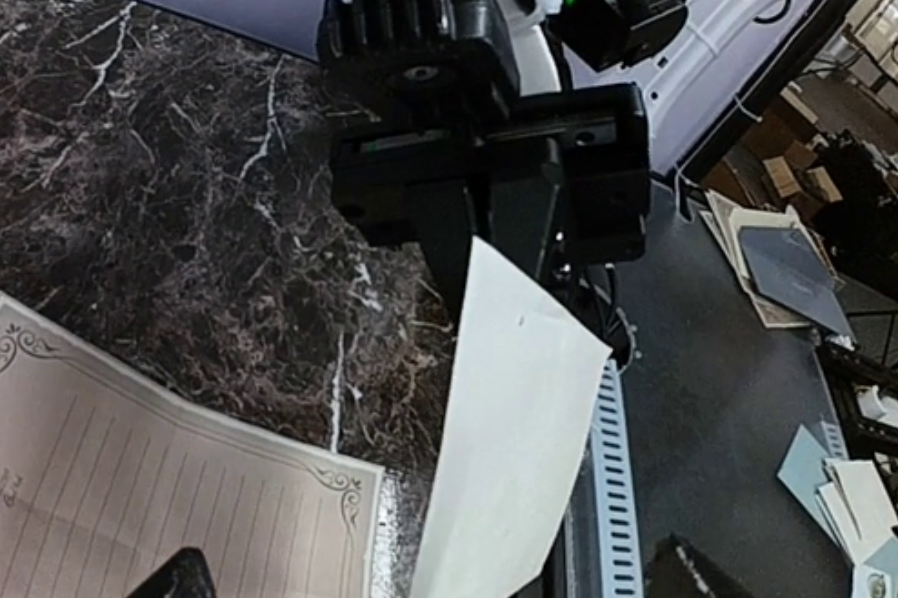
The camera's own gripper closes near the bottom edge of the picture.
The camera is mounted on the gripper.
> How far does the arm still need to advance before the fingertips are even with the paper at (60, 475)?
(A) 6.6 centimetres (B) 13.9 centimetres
B
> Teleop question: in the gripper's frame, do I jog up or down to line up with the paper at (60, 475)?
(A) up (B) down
B
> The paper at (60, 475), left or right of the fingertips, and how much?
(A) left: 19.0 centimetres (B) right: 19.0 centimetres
A
